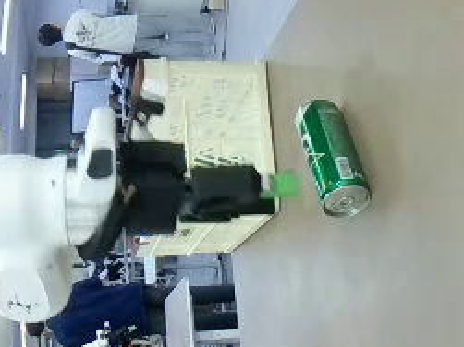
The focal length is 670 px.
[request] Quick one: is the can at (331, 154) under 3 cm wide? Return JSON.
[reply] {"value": false}
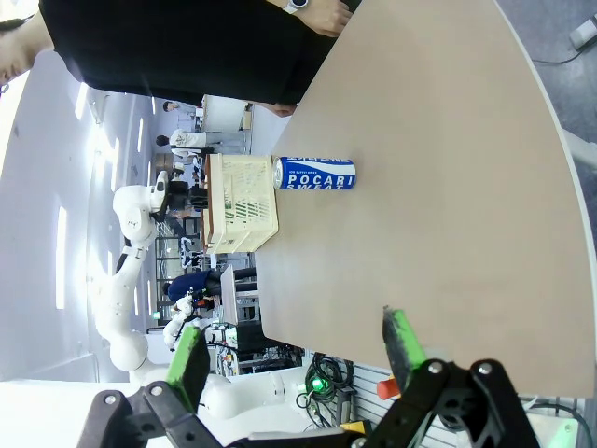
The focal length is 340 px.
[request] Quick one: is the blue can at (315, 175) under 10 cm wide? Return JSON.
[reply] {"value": true}
